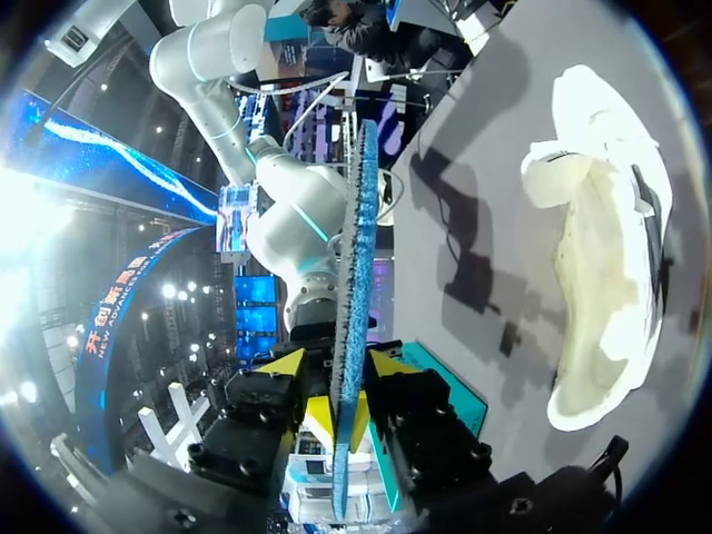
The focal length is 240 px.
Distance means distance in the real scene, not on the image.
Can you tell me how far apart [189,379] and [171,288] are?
233.6 centimetres

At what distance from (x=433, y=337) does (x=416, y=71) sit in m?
1.575

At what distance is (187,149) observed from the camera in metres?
4.077

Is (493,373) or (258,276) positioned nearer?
(493,373)

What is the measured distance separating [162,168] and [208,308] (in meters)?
3.800

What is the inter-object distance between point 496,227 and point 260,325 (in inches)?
268.85

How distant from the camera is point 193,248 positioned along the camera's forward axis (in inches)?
192.99

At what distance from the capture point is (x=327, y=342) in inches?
7.65

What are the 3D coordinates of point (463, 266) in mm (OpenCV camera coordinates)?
(219, 0, 414)

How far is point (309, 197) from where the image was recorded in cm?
31.2

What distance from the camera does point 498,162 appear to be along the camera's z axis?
279 millimetres

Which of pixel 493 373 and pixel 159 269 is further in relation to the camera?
pixel 159 269

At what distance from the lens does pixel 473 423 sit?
0.288 m

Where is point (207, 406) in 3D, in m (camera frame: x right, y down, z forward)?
(-3.556, 3.528, 4.354)

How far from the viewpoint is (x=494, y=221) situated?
0.312 meters

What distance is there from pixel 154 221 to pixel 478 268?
550.1 centimetres

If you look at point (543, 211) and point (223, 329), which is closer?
point (543, 211)

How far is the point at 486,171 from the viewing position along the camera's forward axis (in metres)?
0.315

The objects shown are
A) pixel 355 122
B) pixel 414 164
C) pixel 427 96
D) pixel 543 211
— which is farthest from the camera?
pixel 355 122

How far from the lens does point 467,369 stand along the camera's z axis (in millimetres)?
374

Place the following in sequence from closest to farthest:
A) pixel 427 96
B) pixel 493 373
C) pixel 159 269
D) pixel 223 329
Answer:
pixel 493 373 → pixel 427 96 → pixel 159 269 → pixel 223 329

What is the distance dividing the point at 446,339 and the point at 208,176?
647.9 centimetres

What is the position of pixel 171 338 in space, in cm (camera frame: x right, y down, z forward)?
(-402.7, 164.7, 406.0)
